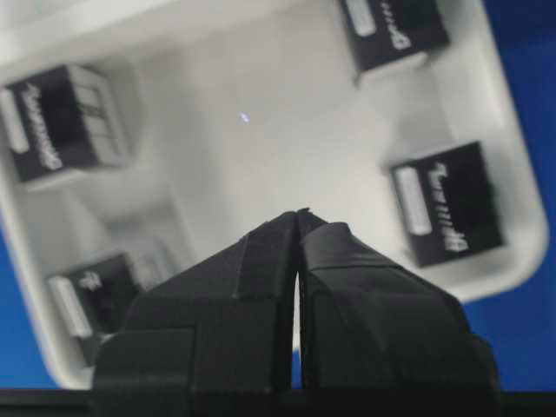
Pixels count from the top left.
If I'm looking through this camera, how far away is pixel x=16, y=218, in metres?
approximately 0.329 metres
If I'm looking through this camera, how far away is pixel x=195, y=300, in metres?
approximately 0.088 metres
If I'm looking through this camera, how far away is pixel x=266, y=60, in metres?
approximately 0.344 metres
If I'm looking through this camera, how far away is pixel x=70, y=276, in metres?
approximately 0.316 metres
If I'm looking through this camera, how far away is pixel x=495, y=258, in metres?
approximately 0.314 metres
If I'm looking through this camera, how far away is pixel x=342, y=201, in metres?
approximately 0.345 metres
